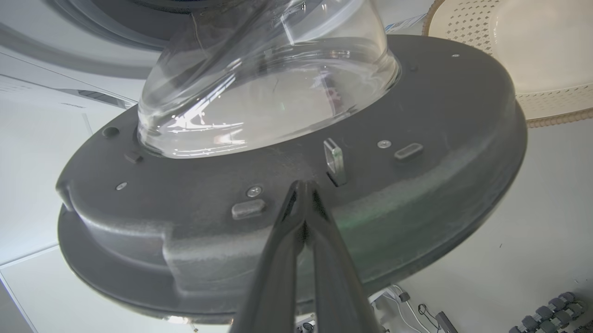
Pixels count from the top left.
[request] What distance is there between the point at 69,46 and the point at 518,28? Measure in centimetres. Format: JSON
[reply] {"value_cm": 63.9}
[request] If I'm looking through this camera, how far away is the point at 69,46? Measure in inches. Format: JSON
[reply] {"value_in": 10.9}
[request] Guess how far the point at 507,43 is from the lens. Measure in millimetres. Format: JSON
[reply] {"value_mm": 353}
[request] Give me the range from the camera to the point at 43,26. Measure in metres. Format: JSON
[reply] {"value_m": 0.233}
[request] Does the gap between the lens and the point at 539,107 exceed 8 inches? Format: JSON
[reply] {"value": true}
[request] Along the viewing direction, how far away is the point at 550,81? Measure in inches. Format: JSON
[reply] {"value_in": 13.5}
